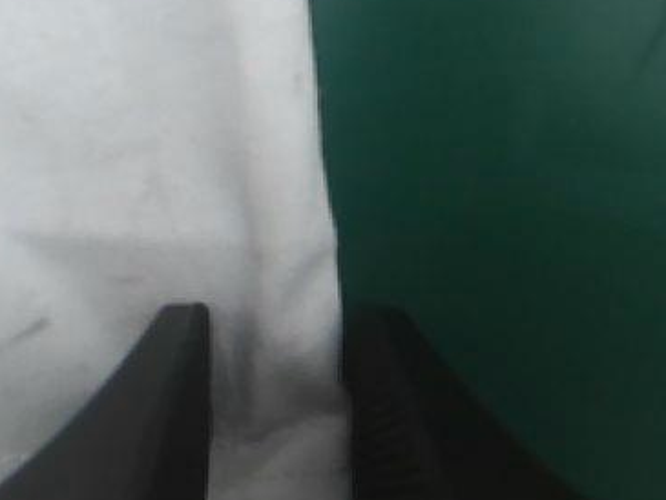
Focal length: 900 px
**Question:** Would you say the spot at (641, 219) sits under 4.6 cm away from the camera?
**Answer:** No

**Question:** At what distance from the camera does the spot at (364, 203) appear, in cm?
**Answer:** 11.4 cm

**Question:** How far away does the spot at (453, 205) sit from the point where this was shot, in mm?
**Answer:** 113 mm

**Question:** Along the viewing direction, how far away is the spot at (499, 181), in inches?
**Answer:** 4.4 in

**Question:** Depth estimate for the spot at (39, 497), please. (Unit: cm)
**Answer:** 7.7 cm

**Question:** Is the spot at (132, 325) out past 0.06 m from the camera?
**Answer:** Yes

